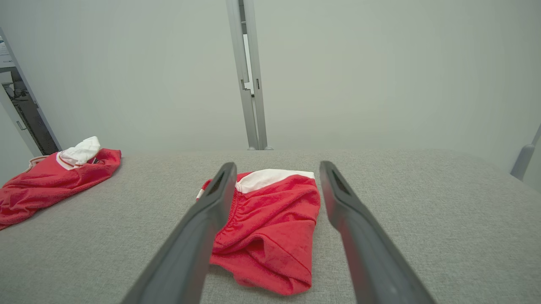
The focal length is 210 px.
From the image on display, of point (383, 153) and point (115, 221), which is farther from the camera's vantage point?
point (383, 153)

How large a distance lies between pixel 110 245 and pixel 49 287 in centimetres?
7.3

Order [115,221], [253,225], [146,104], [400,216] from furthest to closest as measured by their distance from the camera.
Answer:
[146,104], [115,221], [400,216], [253,225]

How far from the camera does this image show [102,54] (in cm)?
76.5

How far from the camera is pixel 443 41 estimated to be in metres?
0.603

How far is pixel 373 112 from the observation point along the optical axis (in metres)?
0.717

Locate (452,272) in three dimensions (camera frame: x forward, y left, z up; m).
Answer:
(0.205, -0.188, -0.125)

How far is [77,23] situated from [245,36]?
633 mm

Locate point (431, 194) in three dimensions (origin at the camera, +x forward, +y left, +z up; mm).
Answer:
(311, -247, -66)

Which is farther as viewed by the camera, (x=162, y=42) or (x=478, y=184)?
(x=162, y=42)

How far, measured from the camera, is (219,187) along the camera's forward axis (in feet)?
0.297

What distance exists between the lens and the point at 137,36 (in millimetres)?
721

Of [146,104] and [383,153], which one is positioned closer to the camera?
[383,153]

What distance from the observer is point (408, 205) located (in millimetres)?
293

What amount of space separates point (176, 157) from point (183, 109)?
1.227ft

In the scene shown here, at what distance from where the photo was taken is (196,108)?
2.653 feet

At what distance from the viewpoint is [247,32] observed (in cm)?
67.8

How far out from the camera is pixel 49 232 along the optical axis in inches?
12.01

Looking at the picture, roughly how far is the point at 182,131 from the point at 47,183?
0.516 metres

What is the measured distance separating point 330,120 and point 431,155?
363mm

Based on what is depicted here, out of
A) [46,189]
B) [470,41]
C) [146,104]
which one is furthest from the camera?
[146,104]

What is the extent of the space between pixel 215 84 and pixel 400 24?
0.617 meters

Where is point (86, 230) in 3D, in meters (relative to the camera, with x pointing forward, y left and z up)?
(0.300, 0.273, -0.119)
